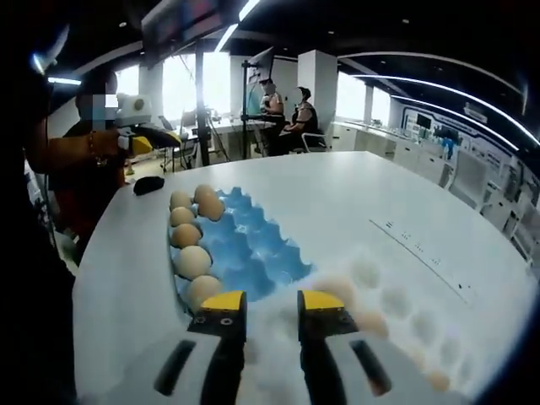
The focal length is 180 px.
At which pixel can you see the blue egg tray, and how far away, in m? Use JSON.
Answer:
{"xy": [250, 253], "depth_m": 0.195}

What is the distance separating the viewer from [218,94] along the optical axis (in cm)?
337.6

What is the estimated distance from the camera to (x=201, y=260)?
0.167 metres

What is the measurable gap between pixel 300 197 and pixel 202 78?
2.101 ft

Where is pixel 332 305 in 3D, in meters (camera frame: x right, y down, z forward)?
(0.033, 0.055, 0.085)

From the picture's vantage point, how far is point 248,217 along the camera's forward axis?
10.83 inches

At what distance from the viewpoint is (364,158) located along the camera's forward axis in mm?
745

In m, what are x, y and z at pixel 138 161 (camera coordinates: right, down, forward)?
(-3.321, -1.140, 3.363)

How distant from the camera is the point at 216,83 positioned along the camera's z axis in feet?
10.618

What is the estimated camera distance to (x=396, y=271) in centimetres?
20.1

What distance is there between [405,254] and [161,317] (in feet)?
1.178

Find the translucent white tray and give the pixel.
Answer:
[405,337]

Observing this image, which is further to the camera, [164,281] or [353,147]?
[353,147]

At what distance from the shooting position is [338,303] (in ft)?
0.283

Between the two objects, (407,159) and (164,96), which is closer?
(407,159)

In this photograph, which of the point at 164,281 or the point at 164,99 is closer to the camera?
the point at 164,281

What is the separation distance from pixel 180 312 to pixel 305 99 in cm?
228.1

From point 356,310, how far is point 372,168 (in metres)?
0.633

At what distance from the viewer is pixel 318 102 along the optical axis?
350.6 centimetres
